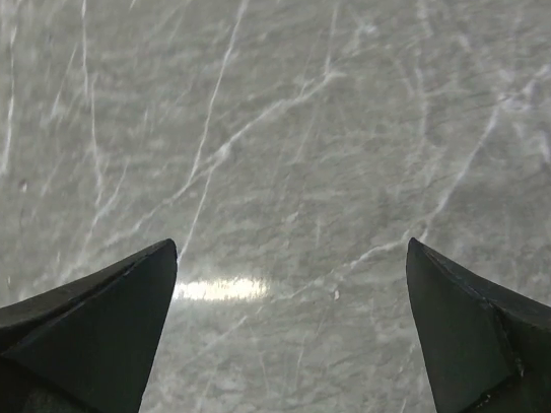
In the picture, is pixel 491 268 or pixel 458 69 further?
pixel 458 69

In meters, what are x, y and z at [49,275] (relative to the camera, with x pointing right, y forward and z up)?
(-0.230, 0.422, -0.070)

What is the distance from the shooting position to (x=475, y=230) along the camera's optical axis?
34.4 cm

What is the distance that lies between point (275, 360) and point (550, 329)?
0.308 meters

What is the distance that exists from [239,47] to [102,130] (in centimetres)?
18.1

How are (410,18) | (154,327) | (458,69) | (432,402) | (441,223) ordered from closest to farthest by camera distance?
1. (154,327)
2. (432,402)
3. (441,223)
4. (458,69)
5. (410,18)

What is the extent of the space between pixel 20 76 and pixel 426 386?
57.1 cm

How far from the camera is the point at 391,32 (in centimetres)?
42.0

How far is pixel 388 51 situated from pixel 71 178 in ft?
1.214

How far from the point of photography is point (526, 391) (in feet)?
0.218

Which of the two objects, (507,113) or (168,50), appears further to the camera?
(168,50)

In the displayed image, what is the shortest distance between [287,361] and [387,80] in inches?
11.45

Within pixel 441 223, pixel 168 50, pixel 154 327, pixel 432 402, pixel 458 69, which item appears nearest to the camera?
pixel 154 327

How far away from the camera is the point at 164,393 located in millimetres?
362

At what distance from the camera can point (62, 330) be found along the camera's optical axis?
84mm

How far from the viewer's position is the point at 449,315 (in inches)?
4.07

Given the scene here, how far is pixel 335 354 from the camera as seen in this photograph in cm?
34.0

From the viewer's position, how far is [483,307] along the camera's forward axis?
0.083 meters

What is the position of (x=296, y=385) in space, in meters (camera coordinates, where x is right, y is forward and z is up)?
(0.018, 0.340, -0.152)

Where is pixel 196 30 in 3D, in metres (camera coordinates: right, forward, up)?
(-0.093, 0.476, 0.208)

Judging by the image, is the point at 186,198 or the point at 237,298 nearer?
the point at 237,298

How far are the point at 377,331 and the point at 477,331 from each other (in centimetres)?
26.8

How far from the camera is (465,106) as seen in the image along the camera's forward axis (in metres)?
0.379
